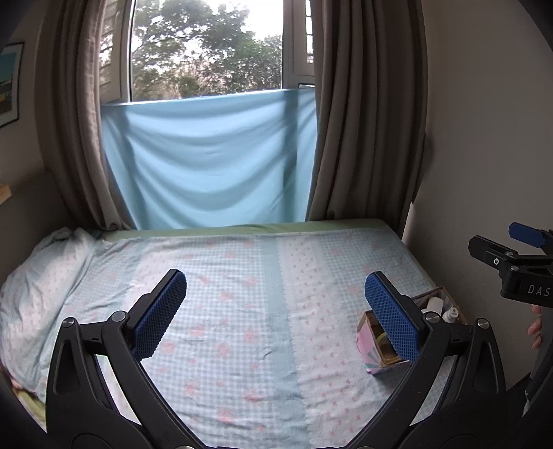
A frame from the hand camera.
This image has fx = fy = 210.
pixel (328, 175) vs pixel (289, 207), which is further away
Pixel (289, 207).
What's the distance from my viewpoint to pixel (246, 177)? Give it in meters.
1.124 m.
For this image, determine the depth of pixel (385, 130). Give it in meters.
0.867 m.
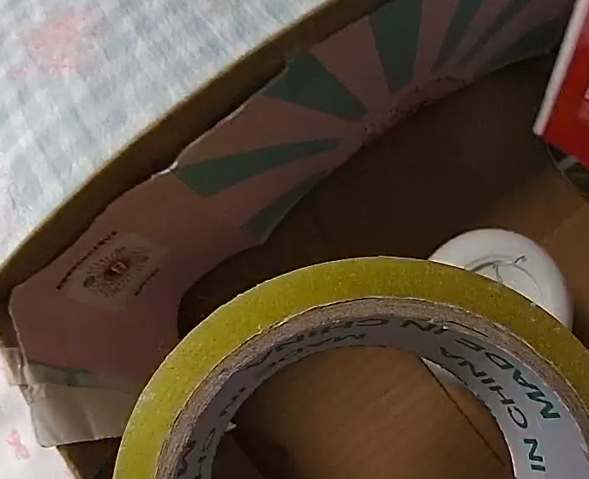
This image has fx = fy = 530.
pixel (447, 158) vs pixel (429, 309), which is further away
Pixel (447, 158).
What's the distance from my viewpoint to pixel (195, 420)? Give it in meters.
0.081 m.
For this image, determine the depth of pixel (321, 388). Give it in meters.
0.200 m.
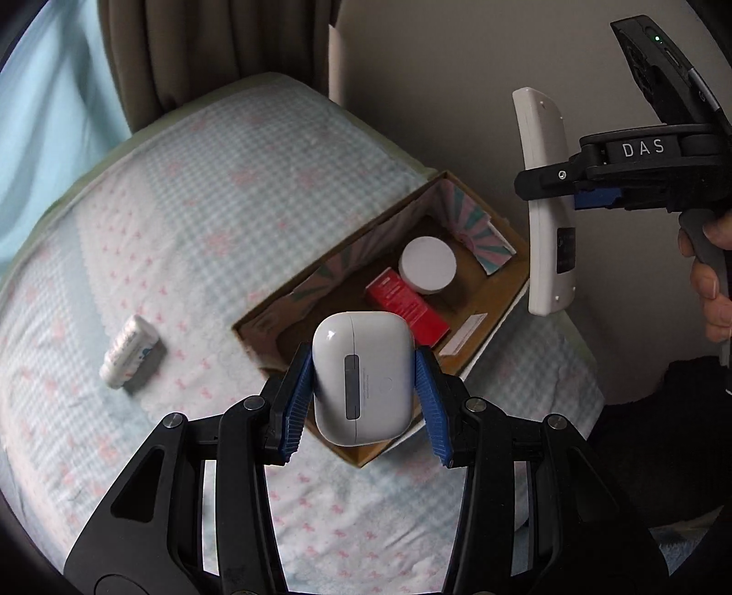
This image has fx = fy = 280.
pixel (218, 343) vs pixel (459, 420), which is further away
Pixel (218, 343).
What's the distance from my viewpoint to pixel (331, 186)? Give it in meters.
0.419 m.
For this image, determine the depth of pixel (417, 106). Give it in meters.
0.568 m.
